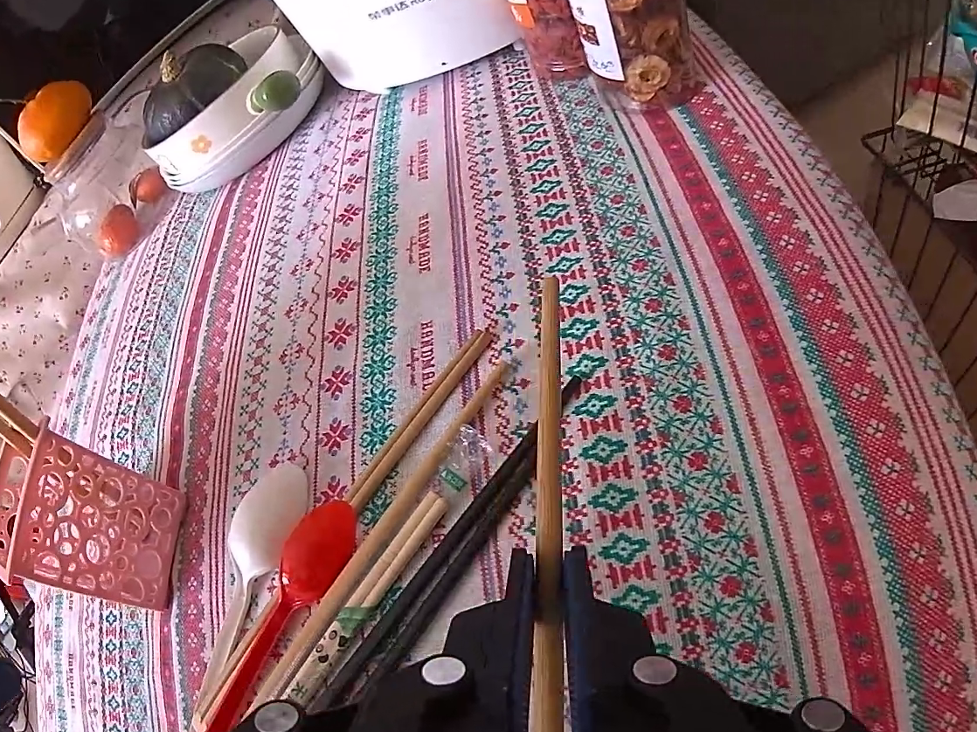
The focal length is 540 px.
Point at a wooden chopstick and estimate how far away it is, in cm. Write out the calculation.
Location: (478, 344)
Edge pixels: (352, 503), (488, 328)
Span in the image = √((488 − 352)² + (503 − 328)²) = 222 px
Physical span ≈ 9.2 cm
Depth = focal length × physical span ÷ span in the image = 540 × 9.2 ÷ 222 = 22.4 cm
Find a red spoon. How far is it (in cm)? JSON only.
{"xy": [318, 549], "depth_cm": 19.6}
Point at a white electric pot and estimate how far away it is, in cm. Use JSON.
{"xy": [366, 9], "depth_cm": 24.2}
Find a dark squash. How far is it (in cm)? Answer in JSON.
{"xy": [191, 80], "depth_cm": 27.6}
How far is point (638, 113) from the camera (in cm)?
25.4
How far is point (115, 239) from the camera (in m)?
0.361
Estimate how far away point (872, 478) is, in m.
0.155
